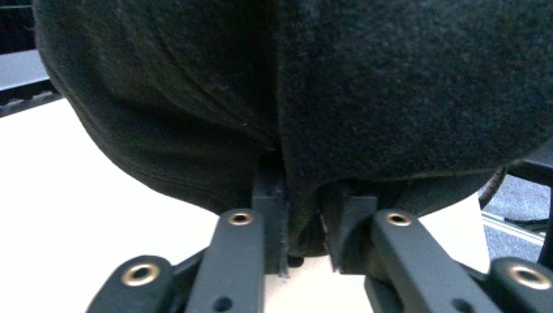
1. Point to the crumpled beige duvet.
The camera can't see the crumpled beige duvet from here.
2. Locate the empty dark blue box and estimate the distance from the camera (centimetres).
I don't see any empty dark blue box in this image.
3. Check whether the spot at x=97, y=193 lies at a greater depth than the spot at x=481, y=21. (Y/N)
Y
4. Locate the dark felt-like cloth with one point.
x=300, y=131
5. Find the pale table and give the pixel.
x=98, y=196
